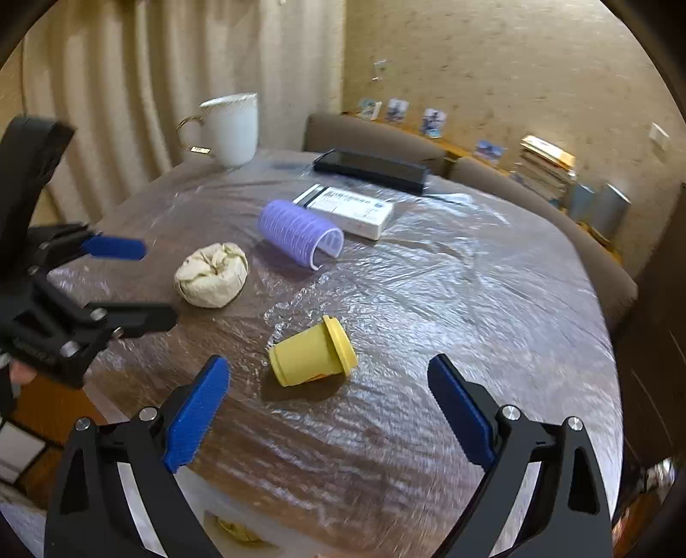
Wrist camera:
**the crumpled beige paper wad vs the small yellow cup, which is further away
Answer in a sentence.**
Seen from the camera, of the crumpled beige paper wad and the small yellow cup the further one is the crumpled beige paper wad.

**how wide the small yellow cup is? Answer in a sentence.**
Edge to edge, the small yellow cup spans 30 mm.

